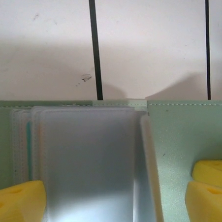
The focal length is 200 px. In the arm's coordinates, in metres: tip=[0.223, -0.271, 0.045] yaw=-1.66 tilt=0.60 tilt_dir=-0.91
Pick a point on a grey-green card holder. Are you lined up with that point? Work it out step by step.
Grey-green card holder: pixel (187, 147)
Where the gripper would land if lowered vertically: (97, 174)
Error right in the image ~ 0.064 m
Error up in the image ~ 0.012 m
Image right, in the arm's axes = (cos(yaw), sin(yaw)) = (cos(-1.66), sin(-1.66)) = (-0.089, -0.996)
Image up, in the arm's axes = (-sin(yaw), cos(yaw)) = (0.996, -0.089)
Move = error right * image right + error up * image up = 0.064 * (-0.089, -0.996) + 0.012 * (0.996, -0.089) = (0.006, -0.065) m
New position = tip + move = (0.223, -0.271) + (0.006, -0.065) = (0.229, -0.336) m
Distance to move = sqrt(0.006**2 + (-0.065)**2) = 0.065 m
Lined up (within 0.02 m)? 0.065 >= 0.02, so no
